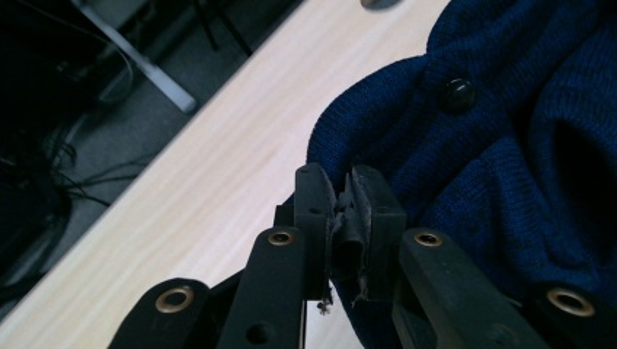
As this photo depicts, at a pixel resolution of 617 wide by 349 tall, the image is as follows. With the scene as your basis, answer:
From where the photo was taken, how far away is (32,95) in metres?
1.295

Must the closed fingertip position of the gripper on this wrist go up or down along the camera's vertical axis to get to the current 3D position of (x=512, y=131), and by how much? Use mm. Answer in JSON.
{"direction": "up", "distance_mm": 21}

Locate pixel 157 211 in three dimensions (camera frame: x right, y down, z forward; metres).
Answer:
(-0.152, 0.037, 0.318)

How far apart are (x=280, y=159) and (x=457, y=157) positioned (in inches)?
8.33

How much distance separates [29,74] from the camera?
1.206 meters

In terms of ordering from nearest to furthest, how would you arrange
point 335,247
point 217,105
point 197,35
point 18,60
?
point 335,247, point 217,105, point 18,60, point 197,35

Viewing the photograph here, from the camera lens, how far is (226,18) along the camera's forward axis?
99.8 cm

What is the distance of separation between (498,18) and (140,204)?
34.1 centimetres

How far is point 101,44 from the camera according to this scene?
159.9 centimetres

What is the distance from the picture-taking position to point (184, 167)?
13.06 inches

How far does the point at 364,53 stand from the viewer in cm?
31.7

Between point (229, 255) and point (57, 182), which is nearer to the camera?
point (229, 255)

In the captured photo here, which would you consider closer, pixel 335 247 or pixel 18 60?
pixel 335 247

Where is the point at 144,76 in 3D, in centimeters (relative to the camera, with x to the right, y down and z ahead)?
(-80.7, -48.5, 154.6)

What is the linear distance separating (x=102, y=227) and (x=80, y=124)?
5.071 ft

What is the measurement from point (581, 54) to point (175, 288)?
12.9cm

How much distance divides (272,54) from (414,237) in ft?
1.087

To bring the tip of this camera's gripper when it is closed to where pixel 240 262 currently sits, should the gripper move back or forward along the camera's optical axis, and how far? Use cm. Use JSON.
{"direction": "forward", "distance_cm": 15.1}

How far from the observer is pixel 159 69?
1.478 meters

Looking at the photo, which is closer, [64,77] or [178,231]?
[178,231]

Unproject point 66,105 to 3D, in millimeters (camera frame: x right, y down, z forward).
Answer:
(-1041, -298, 1345)

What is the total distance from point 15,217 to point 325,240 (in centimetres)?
155.0

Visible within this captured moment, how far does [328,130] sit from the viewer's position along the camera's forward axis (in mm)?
106

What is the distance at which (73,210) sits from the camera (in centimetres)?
131.6

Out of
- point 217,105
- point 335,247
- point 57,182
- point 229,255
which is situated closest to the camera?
point 335,247

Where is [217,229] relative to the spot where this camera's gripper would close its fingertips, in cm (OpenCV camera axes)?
(-9.2, 4.2, 17.2)

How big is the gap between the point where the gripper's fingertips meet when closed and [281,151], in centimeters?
19.1
